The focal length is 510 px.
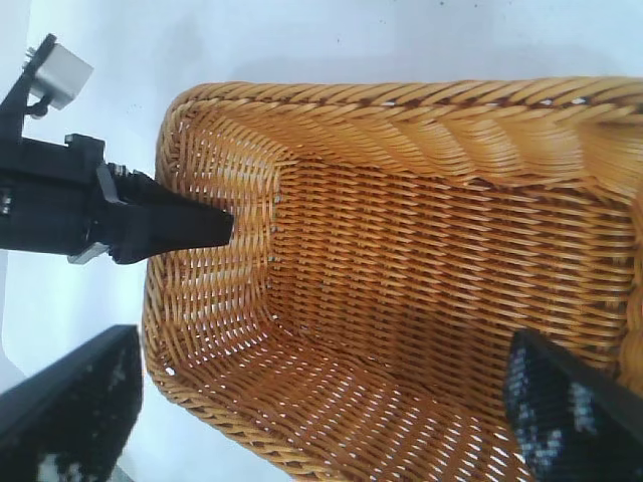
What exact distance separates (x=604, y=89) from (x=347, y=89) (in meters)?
0.106

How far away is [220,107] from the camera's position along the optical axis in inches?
11.25

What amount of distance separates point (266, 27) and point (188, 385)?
0.249 m

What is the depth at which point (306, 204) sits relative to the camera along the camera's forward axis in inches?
13.38

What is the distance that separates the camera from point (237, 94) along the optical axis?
0.904 feet

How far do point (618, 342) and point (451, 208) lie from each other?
10.2cm

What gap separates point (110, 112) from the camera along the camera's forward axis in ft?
1.596

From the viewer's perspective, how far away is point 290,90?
0.831 ft

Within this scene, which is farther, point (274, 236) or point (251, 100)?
point (274, 236)

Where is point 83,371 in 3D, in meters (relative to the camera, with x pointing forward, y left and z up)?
(0.094, 0.044, -0.025)

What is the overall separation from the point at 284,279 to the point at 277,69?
0.148 meters

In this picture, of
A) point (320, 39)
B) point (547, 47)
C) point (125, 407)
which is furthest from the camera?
point (320, 39)

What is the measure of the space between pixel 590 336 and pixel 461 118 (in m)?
0.124

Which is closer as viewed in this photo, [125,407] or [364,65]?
[125,407]

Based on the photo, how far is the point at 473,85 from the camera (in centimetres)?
19.8

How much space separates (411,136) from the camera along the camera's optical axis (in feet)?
0.787

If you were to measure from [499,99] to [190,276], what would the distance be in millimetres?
216

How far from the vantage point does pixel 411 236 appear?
29.6cm

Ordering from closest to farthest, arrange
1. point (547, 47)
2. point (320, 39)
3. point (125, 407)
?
point (125, 407)
point (547, 47)
point (320, 39)

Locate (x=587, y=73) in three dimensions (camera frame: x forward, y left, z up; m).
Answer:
(0.247, -0.124, 0.077)

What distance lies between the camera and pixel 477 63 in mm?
280

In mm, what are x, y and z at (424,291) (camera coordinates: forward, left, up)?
(292, -55, -33)
